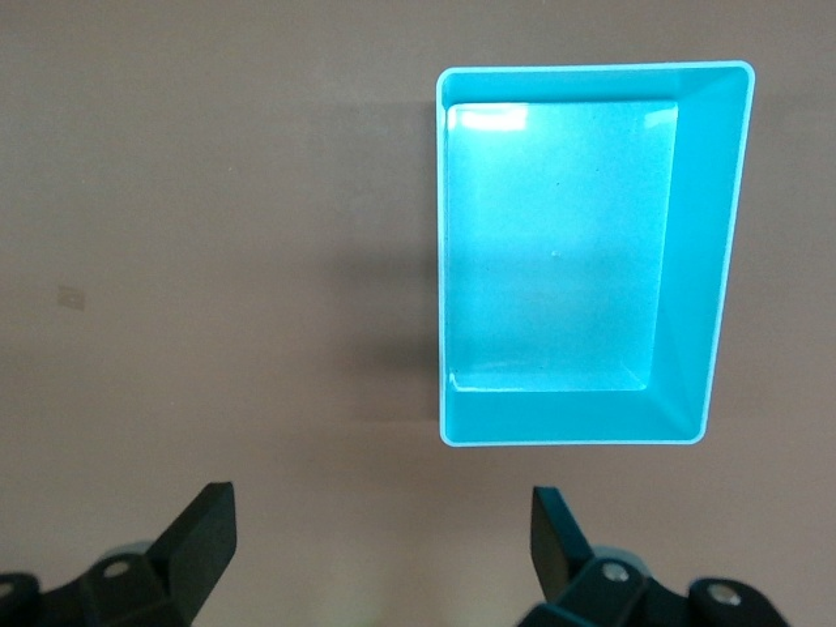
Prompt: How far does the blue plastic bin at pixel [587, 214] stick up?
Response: 9.4 centimetres

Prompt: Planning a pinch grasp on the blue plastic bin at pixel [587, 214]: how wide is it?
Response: 25.1 centimetres

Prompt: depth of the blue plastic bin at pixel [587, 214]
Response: 50.6 centimetres

